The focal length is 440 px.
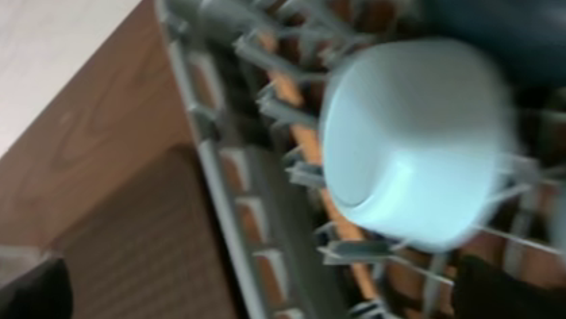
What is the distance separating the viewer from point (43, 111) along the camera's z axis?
65.3 centimetres

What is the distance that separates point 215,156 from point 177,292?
19.3cm

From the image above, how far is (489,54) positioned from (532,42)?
0.02 meters

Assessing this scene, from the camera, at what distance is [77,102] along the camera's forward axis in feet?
1.97

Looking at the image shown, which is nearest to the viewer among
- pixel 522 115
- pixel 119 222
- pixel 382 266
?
pixel 522 115

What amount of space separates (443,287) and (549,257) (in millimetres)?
63

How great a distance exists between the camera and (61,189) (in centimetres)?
58.9

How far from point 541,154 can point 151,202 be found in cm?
36.5

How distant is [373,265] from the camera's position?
311mm

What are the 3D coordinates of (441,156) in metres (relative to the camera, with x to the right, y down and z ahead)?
(0.072, -0.002, 0.205)

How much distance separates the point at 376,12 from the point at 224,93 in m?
0.14

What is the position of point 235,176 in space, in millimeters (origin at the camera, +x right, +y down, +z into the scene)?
(-35, 12, 322)

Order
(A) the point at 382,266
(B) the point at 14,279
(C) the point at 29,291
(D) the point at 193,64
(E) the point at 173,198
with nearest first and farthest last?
(C) the point at 29,291 < (A) the point at 382,266 < (D) the point at 193,64 < (E) the point at 173,198 < (B) the point at 14,279

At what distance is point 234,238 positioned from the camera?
0.904 feet

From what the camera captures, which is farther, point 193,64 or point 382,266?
point 193,64

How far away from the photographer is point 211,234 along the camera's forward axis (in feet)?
1.37

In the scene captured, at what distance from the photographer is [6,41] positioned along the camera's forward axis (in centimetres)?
52.7

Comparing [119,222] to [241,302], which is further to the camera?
[119,222]

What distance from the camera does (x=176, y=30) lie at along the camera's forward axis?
35.7 cm

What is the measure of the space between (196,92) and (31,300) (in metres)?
0.26

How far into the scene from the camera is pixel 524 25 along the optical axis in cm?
20.6

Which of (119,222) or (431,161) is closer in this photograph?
(431,161)

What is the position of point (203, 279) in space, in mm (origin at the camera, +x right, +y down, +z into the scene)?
(-75, 112, 415)
